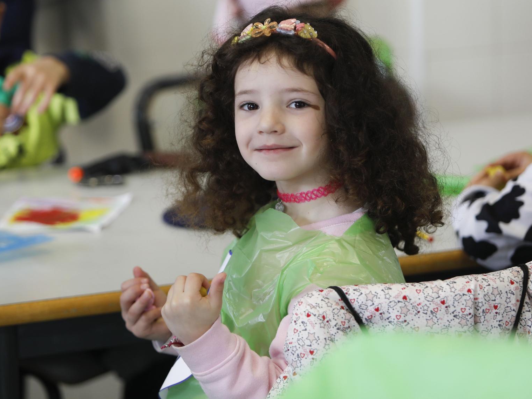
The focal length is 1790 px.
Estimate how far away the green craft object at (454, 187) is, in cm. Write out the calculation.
Edges: (437, 181), (469, 181)
Actual span: about 3.8 cm
Span in pixels = 469 - 437 = 32 px
Depth = focal length * actual span / span in pixels = 1790 * 3.8 / 32 = 212.6 cm
